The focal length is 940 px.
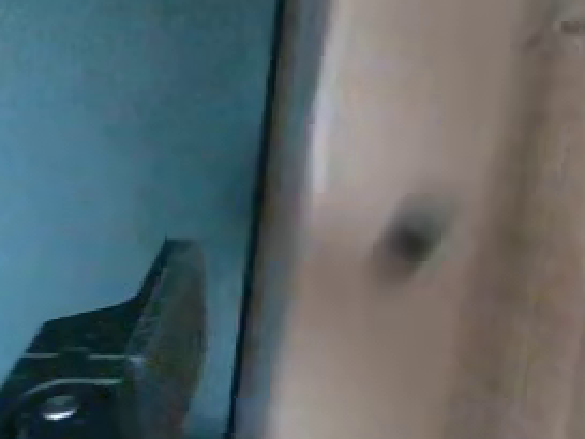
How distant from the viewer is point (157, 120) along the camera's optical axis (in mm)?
294

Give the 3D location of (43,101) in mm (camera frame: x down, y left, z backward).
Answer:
(-35, 73, -289)

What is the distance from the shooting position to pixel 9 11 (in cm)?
28.4

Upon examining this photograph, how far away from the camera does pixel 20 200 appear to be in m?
0.291

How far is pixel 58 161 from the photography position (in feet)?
0.956

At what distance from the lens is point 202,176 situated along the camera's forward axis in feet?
0.979

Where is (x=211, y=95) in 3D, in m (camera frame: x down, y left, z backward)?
(-0.038, 0.024, -0.295)

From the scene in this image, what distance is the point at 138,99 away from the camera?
293 millimetres

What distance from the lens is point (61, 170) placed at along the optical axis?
29.2 centimetres

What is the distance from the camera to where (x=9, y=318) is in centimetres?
29.6

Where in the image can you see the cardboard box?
[361,230]
